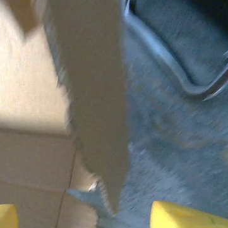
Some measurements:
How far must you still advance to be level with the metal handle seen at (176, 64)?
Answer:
3.4 in
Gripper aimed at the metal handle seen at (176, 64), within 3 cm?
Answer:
No
